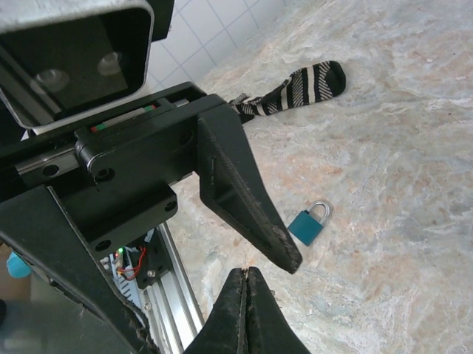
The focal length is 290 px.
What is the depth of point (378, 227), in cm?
35.9
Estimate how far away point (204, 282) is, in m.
0.44
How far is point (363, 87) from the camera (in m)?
0.46
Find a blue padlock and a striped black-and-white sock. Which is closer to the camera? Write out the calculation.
Blue padlock: at (304, 228), depth ≈ 38.9 cm
Striped black-and-white sock: at (314, 84), depth ≈ 49.8 cm
Compare the depths: 38.9 < 49.8
Closer: blue padlock
